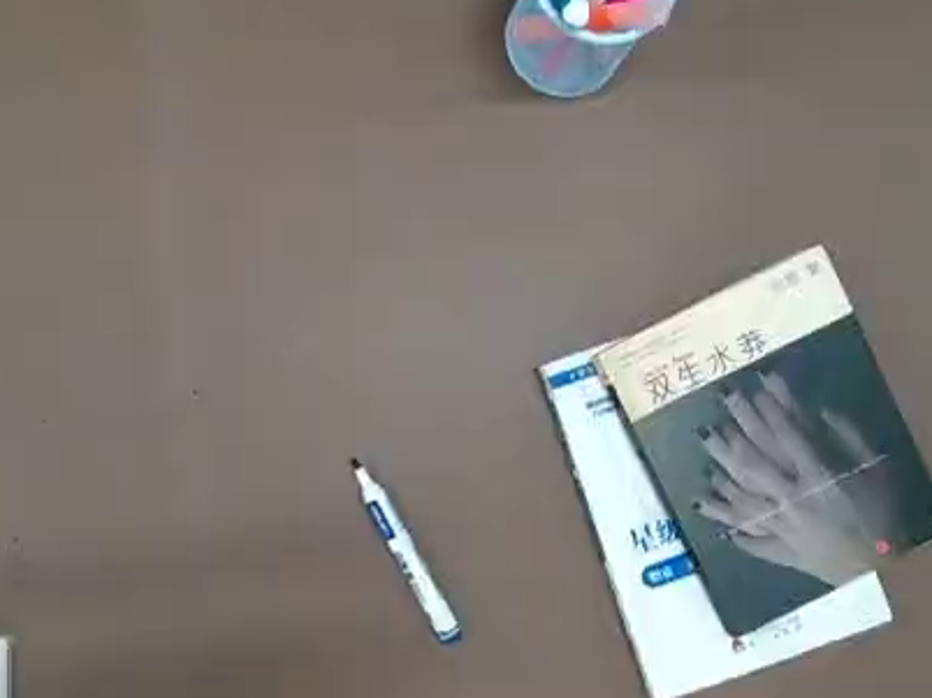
[request] Viewing this image upside down (turned, not mirrored), which side of the notebook seen at (777, 446) is the marker seen at (390, 527) on, left or right?
[reply] right
[request] Relative to the notebook seen at (777, 446), is steering to the left a move toward or away from it?
[reply] away from
